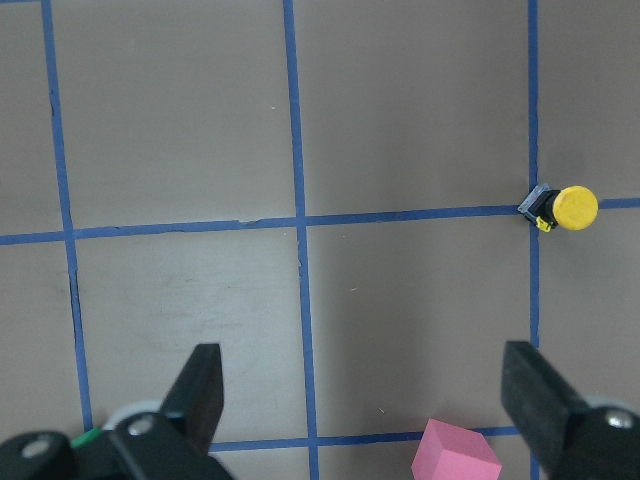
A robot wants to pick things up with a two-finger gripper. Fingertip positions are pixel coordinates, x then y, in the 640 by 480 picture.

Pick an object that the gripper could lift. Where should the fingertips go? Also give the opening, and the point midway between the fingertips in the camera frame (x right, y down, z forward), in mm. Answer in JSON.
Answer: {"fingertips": [[556, 239], [563, 176]], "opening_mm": 58, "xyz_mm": [215, -28, 432]}

